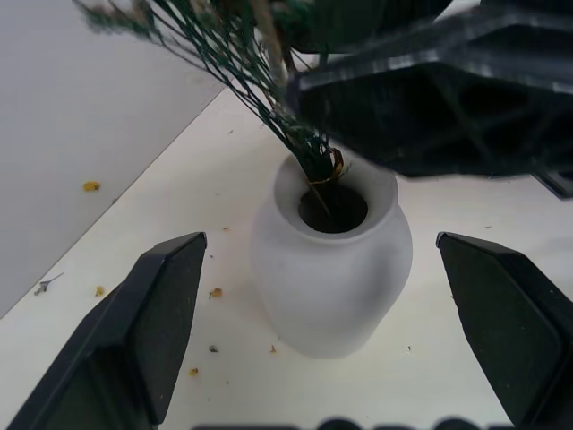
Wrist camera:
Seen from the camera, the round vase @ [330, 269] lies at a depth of 11.9 centimeters.
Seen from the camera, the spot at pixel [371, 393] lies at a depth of 20.4 centimeters.
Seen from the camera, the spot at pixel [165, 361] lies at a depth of 7.2 centimeters.
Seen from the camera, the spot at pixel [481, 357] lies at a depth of 8.4 centimeters.
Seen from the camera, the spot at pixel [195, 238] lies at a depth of 10.0 centimeters.
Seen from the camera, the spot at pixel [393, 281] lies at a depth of 12.9 centimeters.
